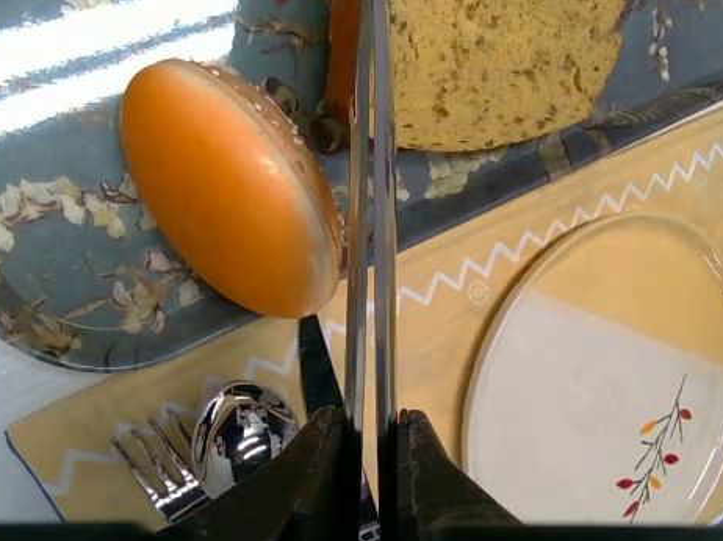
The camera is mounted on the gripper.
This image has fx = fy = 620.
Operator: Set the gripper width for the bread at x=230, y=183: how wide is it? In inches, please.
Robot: About 2.0in
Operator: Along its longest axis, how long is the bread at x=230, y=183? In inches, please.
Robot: About 3.3in
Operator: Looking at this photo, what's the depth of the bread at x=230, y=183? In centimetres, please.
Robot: About 16.8cm
